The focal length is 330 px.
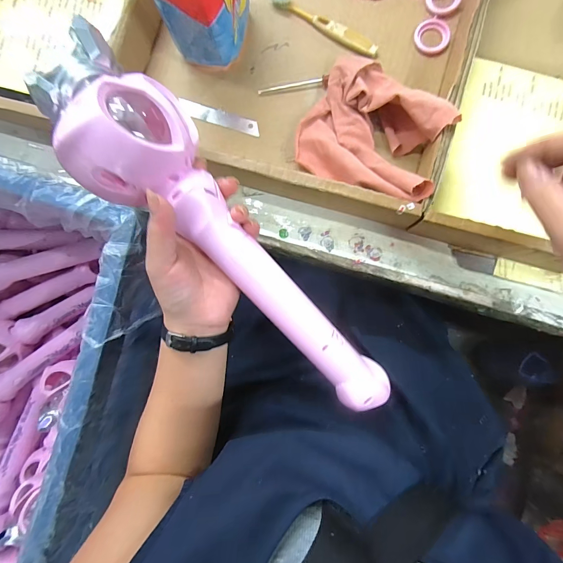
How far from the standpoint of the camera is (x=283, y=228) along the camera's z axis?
0.367 metres

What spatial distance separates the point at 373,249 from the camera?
359 mm

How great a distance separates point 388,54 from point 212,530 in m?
0.459

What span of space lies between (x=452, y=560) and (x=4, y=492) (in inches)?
29.73

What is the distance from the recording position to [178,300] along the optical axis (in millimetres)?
263

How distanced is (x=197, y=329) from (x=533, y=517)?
111.2 centimetres

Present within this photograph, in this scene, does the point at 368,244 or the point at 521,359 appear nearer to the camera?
the point at 368,244

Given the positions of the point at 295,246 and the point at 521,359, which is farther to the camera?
the point at 521,359

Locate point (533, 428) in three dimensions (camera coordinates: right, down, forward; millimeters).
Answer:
(666, 390, 871)

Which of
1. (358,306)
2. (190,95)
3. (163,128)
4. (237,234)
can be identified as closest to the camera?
(163,128)

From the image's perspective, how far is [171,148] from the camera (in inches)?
8.94

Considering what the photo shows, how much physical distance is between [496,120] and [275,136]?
0.757 feet

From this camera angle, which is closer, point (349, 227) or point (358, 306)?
point (349, 227)

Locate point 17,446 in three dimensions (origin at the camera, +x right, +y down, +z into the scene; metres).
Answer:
(-0.485, 0.303, 0.610)

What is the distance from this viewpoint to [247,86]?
0.378m

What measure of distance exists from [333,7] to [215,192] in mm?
290

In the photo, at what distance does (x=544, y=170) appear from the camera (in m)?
0.219

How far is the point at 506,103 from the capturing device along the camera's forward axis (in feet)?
1.105

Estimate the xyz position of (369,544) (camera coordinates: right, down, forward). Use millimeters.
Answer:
(54, 160, 201)

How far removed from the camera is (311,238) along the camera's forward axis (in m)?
0.365

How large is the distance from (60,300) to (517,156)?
73.5cm

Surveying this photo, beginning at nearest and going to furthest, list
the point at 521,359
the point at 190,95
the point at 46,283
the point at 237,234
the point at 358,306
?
the point at 237,234, the point at 190,95, the point at 358,306, the point at 46,283, the point at 521,359

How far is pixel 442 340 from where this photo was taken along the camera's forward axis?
440mm
